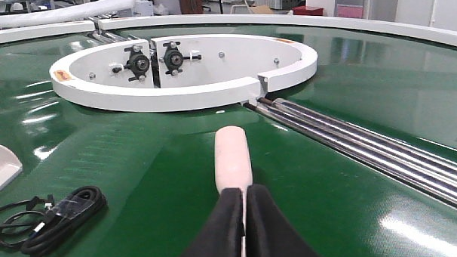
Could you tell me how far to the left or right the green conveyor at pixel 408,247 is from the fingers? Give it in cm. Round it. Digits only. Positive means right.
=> 16
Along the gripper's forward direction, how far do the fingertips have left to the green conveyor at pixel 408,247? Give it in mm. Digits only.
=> 184
